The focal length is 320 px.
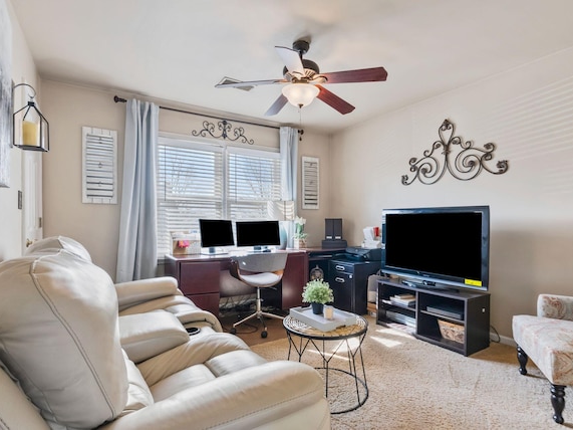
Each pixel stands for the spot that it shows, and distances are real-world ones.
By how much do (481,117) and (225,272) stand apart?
3.26 m

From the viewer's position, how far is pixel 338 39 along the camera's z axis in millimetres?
2416

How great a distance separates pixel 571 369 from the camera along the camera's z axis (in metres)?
1.81

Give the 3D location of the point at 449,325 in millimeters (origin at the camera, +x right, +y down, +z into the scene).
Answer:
(1454, 983, 2904)

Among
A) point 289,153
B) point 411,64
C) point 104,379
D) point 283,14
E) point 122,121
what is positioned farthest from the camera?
point 289,153

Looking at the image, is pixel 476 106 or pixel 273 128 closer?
pixel 476 106

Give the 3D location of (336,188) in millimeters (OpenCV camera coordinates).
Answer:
(756, -404, 4888)

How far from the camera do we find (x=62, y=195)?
3.16 m

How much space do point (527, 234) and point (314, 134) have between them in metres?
2.99

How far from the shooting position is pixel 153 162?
137 inches

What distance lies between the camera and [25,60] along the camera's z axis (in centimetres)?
238

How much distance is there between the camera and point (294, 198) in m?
4.52

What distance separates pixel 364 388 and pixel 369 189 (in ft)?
8.83

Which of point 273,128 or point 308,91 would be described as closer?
point 308,91

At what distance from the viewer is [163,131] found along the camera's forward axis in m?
3.74

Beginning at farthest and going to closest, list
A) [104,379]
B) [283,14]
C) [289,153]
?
[289,153] → [283,14] → [104,379]

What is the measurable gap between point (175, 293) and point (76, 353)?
1.76 meters

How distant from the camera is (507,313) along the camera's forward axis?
9.78 feet

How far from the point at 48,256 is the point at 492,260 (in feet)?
11.2

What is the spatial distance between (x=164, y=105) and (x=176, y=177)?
823 mm

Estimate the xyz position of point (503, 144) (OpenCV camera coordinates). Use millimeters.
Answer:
(1988, -651, 2982)

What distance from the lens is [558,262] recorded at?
2.66 metres

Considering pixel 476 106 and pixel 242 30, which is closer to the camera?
pixel 242 30
